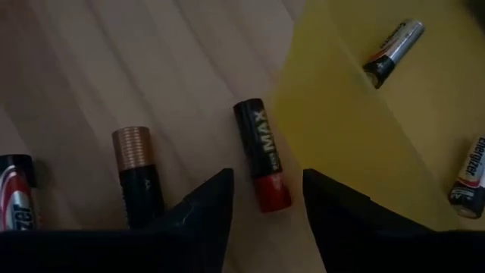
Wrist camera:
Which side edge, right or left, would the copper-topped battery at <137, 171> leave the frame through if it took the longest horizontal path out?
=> right
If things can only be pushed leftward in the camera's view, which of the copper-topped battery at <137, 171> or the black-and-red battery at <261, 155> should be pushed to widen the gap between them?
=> the copper-topped battery
